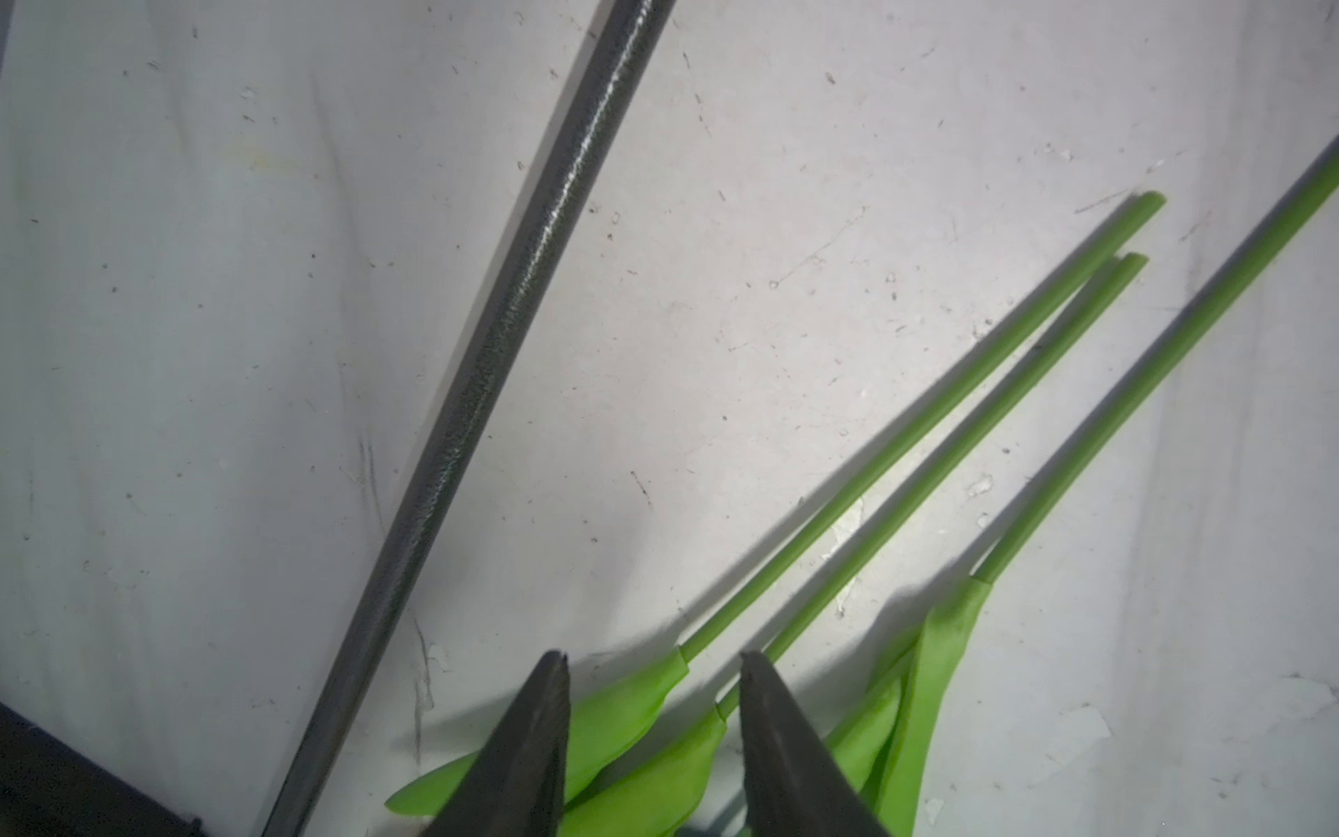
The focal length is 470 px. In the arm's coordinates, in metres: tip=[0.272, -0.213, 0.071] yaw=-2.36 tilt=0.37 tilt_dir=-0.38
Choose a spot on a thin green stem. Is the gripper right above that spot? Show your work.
Thin green stem: pixel (1090, 303)
Where the gripper would land: (686, 557)
Gap right in the image ≈ 0.108 m
Gap up in the image ≈ 0.073 m
Image right, in the arm's axes = (cos(yaw), sin(yaw)) = (cos(-2.36), sin(-2.36)) = (-0.710, -0.704)
Image up, in the arm's axes = (-sin(yaw), cos(yaw)) = (0.704, -0.710)
Move = gap right * image right + gap up * image up = 0.108 * (-0.710, -0.704) + 0.073 * (0.704, -0.710) = (-0.025, -0.128) m
Goal = tip + move = (0.272, -0.213) + (-0.025, -0.128) = (0.247, -0.341) m
Distance to move = sqrt((-0.025)^2 + (-0.128)^2) = 0.130 m
Lined up (within 0.02 m)? 0.130 >= 0.02, so no
